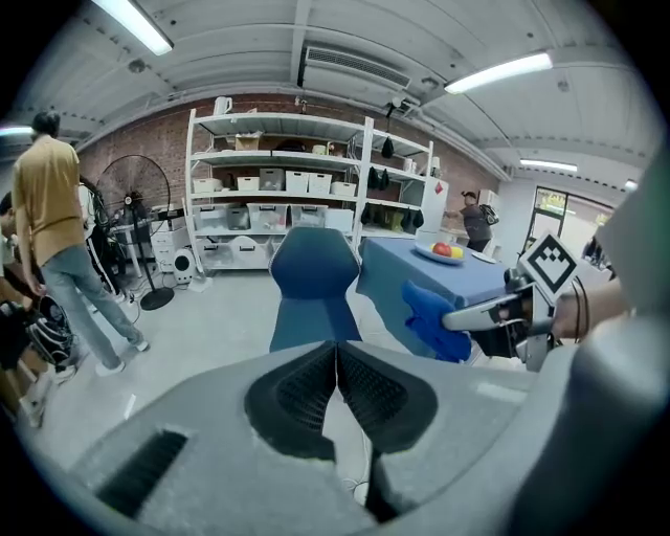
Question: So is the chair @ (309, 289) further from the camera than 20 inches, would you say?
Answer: Yes.

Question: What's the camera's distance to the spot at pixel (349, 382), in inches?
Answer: 3.6 inches.

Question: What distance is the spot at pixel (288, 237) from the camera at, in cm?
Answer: 78.3 centimeters.

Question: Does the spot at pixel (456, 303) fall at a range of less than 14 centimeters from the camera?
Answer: No.

